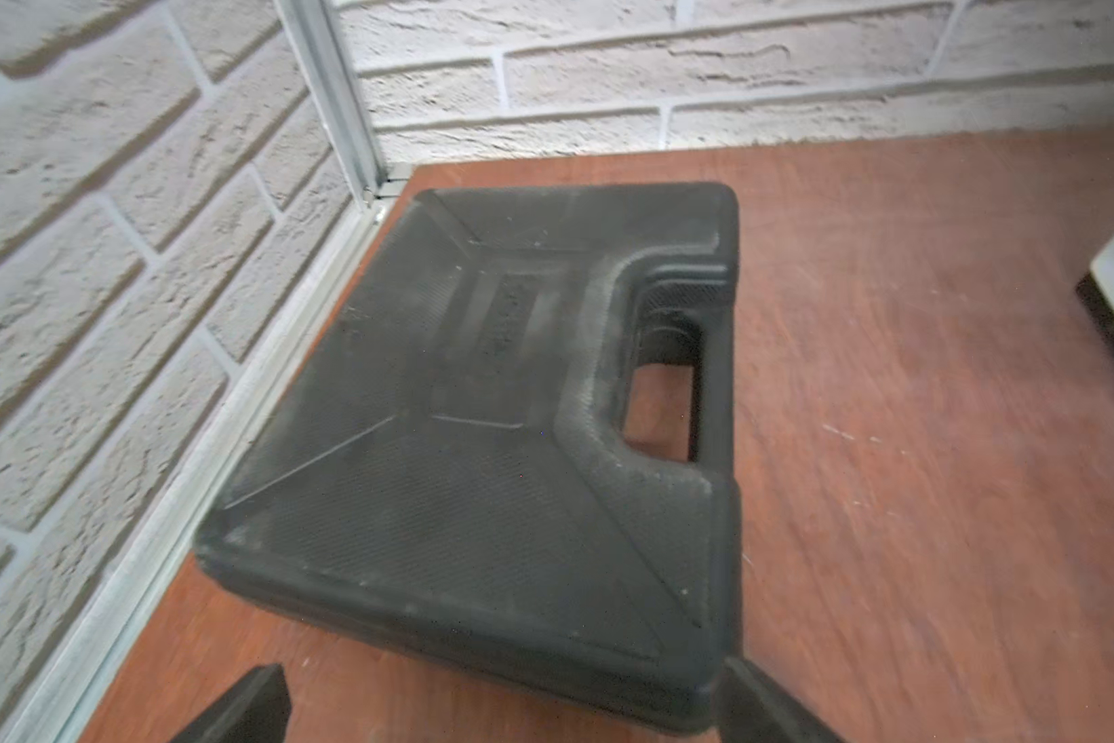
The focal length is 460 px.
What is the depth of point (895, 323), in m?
0.254
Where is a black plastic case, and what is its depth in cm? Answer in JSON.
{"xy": [440, 509], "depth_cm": 15.9}
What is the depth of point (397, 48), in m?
0.408
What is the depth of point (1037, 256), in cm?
26.7
